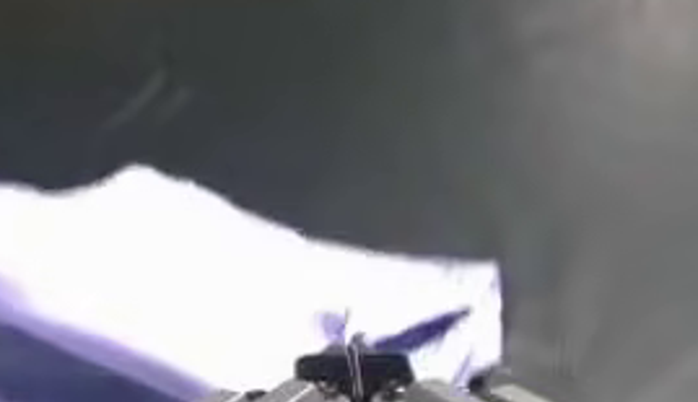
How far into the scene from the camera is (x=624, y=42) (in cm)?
43.0

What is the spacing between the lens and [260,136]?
38.3cm

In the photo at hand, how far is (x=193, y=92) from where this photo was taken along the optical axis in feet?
1.332

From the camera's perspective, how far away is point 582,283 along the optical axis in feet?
1.068

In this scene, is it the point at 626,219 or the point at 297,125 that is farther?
the point at 297,125

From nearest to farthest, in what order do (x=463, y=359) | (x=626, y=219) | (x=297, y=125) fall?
1. (x=463, y=359)
2. (x=626, y=219)
3. (x=297, y=125)

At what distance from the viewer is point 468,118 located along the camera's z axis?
391 millimetres

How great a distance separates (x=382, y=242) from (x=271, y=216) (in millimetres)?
47

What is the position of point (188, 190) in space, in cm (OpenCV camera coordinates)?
(-6.8, -0.5, 35.9)

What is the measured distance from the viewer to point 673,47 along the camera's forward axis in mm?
426

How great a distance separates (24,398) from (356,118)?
0.187m

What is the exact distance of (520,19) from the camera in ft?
1.460

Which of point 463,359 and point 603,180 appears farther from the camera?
point 603,180

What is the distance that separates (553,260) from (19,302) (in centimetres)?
19.5

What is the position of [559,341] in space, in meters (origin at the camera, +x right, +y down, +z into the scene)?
(0.074, 0.049, 0.308)

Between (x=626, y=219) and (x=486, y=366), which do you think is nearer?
(x=486, y=366)

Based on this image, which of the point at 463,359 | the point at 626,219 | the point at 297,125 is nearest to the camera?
the point at 463,359

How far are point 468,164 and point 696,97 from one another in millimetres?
118

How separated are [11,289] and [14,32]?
21.4 centimetres

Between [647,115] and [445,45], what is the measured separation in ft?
0.336

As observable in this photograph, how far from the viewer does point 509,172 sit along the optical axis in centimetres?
36.7

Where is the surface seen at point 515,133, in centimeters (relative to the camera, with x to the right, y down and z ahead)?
(7.3, -3.0, 38.4)

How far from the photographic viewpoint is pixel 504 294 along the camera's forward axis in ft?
1.054
